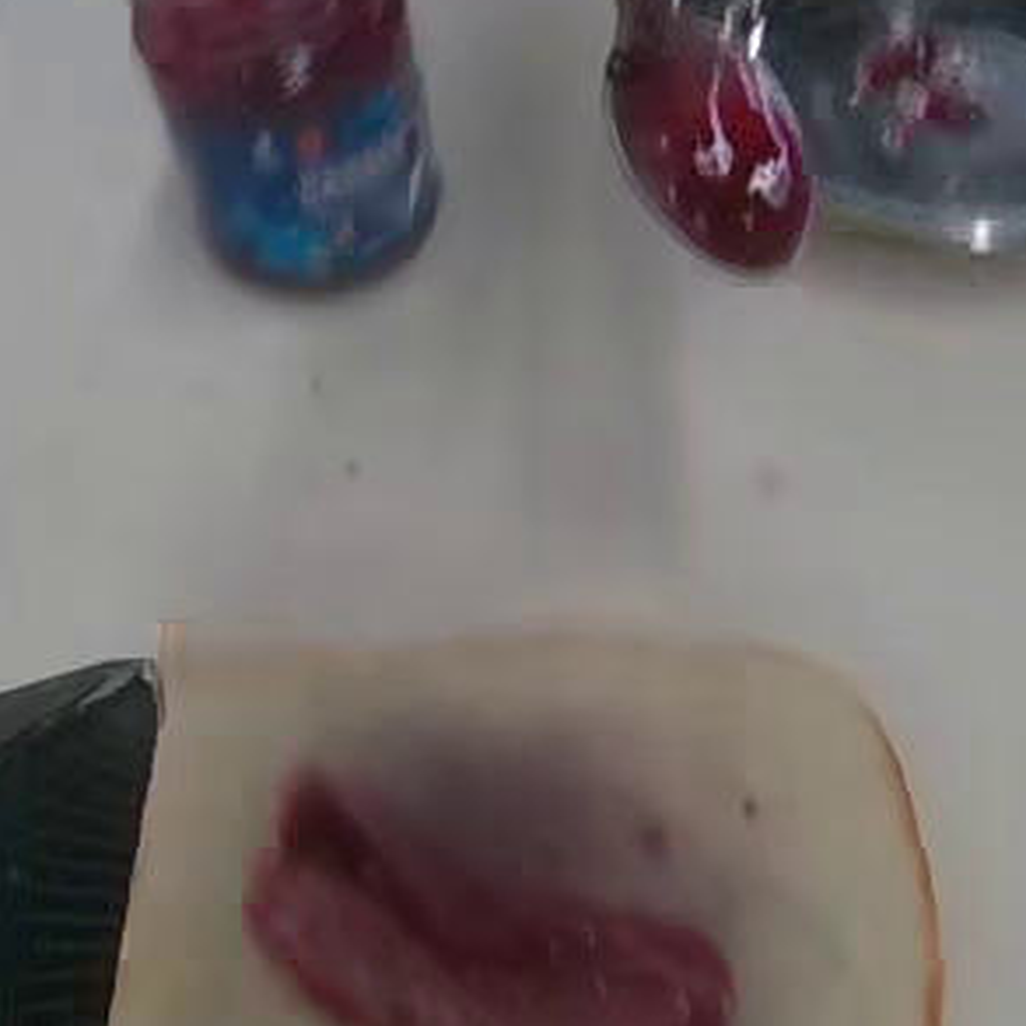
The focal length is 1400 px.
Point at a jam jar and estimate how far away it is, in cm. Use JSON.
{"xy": [278, 68], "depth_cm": 27.1}
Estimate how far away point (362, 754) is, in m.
0.246
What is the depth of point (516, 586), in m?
0.275
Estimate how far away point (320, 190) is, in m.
0.297
